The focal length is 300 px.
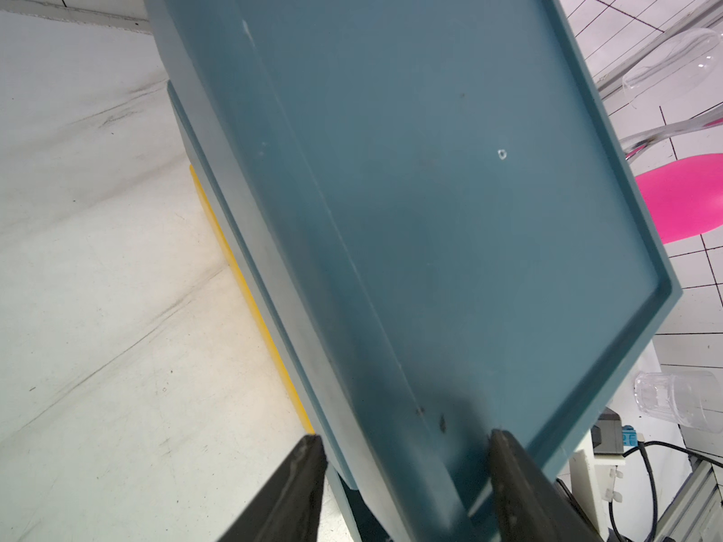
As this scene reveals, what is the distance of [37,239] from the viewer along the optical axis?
24.0 cm

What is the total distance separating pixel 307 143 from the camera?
3.49 inches

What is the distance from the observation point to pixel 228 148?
7.9 centimetres

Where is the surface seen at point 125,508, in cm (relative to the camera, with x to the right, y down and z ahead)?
(-16.1, 15.3, 22.9)

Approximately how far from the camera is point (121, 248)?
25.6 centimetres

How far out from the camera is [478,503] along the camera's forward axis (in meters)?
0.087

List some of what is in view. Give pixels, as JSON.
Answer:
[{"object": "clear cup", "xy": [677, 399]}]

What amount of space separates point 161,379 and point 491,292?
25.4 centimetres

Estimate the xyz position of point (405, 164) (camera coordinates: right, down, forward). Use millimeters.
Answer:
(15, -34, 101)

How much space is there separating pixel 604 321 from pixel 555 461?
0.065 metres

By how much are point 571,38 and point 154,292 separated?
1.046ft

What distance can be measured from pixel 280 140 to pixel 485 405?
9.5 cm

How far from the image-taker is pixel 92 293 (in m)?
0.245

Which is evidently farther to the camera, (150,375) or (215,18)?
(150,375)

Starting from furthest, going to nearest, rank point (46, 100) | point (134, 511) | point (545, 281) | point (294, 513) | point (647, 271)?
point (46, 100) → point (134, 511) → point (647, 271) → point (545, 281) → point (294, 513)

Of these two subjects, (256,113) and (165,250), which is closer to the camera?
(256,113)

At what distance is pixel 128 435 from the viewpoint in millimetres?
237

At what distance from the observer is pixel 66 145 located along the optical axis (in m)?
0.257
